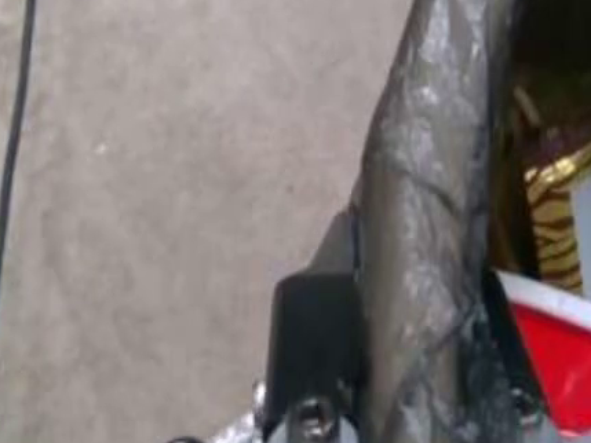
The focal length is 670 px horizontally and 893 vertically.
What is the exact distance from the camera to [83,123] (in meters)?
0.511

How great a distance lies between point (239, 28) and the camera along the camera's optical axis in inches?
22.25

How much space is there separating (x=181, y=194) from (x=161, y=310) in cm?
7.2

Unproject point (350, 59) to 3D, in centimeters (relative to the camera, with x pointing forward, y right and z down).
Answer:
(55.9, 4.6, -10.1)

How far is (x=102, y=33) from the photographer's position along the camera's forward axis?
55.1cm

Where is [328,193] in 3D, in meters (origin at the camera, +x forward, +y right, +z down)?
(0.502, 0.025, -0.016)

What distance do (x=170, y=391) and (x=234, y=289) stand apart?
69mm

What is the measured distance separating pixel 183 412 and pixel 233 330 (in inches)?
2.05

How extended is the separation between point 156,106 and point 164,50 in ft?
0.149

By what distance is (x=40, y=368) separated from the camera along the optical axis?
0.422m

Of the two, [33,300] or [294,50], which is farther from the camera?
[294,50]

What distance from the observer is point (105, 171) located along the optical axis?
0.494 metres

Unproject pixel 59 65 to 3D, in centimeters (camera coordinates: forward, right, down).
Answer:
(53.4, -18.4, -9.2)

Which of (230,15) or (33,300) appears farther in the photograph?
(230,15)

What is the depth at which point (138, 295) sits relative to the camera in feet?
1.485

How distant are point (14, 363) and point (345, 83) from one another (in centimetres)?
29.0

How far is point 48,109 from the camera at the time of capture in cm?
51.4

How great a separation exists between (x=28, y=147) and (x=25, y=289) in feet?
0.299

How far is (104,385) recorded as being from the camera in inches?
16.58

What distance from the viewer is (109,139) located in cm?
50.7
